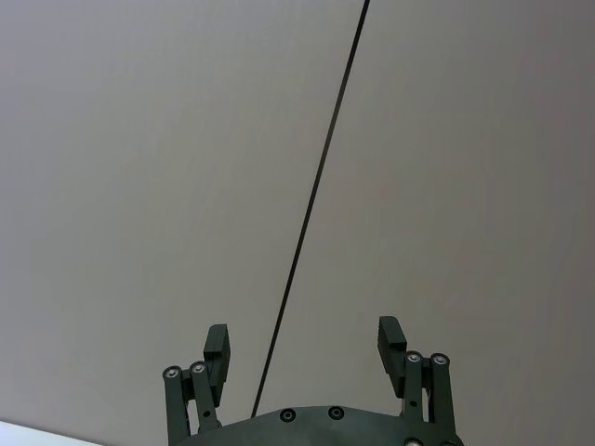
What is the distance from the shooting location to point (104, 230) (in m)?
0.33

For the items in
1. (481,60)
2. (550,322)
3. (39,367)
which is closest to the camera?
(481,60)

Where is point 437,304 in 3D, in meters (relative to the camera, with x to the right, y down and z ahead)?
(0.127, 0.072, 0.325)

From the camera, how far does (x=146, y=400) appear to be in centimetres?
36.7

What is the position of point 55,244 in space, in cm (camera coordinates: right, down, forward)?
(-22.2, 2.0, 33.7)

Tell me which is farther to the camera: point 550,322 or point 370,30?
point 550,322

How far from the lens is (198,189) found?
31.8cm

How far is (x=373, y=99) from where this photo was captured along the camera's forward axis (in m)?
0.29

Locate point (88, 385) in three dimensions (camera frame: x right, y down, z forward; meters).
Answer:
(-0.208, 0.164, 0.367)

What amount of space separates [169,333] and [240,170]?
171 millimetres

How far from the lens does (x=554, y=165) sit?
294mm

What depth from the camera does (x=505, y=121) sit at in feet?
0.95

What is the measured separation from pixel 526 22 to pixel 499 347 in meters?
0.27

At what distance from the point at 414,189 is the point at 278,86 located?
0.459 feet

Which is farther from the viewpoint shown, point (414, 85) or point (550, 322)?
point (550, 322)

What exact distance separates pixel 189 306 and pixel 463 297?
9.80 inches

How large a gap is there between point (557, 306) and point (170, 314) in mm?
349

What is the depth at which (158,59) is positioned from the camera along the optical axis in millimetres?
298

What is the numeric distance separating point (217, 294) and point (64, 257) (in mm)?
147

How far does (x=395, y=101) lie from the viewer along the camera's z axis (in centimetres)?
29.2

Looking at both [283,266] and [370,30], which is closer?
[370,30]

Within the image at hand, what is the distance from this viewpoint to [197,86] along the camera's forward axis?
0.986 ft

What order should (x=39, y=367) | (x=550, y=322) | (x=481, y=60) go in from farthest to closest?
(x=39, y=367), (x=550, y=322), (x=481, y=60)
